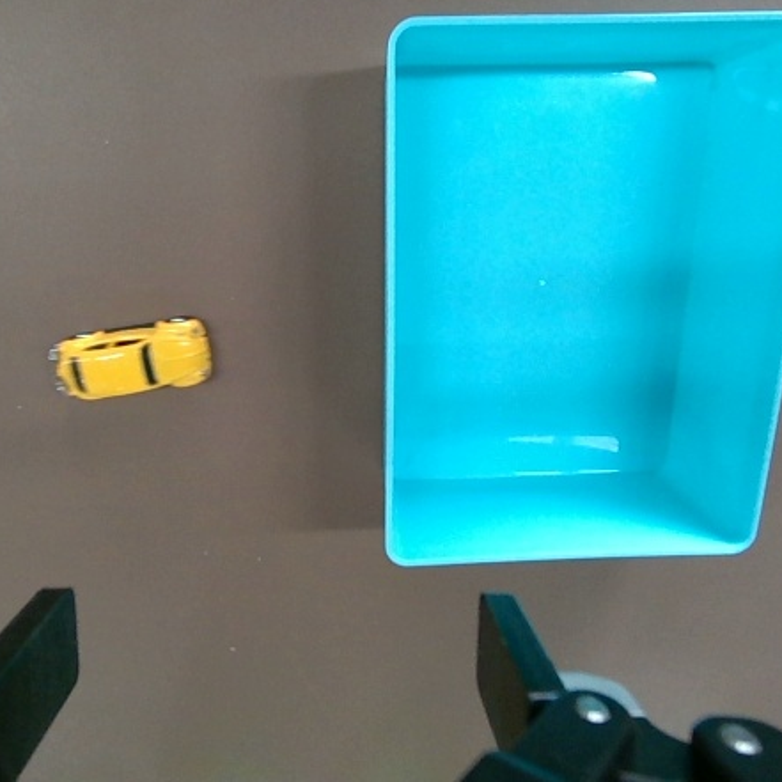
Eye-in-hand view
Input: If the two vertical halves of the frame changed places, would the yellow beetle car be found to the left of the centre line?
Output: No
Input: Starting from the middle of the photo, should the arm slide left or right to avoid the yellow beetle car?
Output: Right
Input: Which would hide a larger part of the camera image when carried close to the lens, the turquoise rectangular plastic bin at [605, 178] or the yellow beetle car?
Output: The turquoise rectangular plastic bin
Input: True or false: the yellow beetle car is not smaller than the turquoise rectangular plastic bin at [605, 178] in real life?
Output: False
